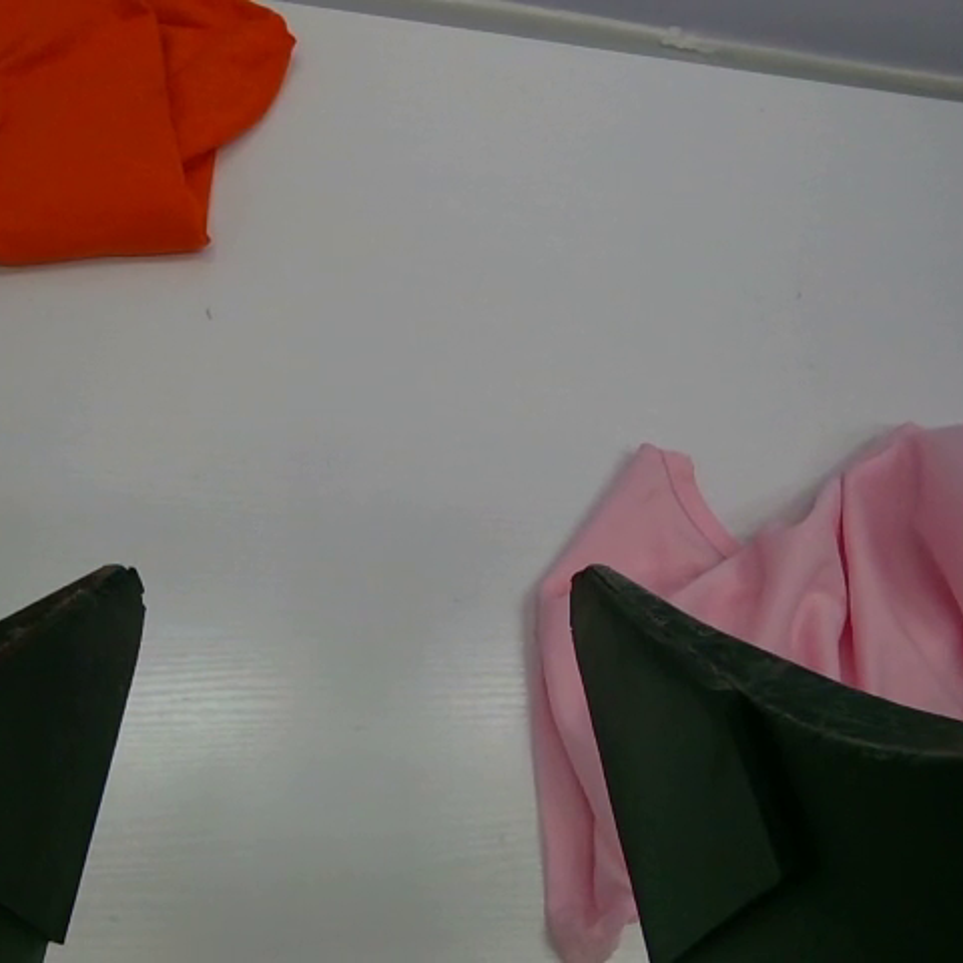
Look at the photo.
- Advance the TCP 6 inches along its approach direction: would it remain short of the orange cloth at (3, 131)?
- Yes
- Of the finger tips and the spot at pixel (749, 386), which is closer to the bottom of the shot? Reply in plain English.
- The finger tips are nearer the bottom of the shot than the spot at pixel (749, 386).
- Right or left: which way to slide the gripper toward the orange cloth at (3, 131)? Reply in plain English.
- Looks like left.
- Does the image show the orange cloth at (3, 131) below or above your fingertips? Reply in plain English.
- In the image, the orange cloth at (3, 131) is above the fingertips.
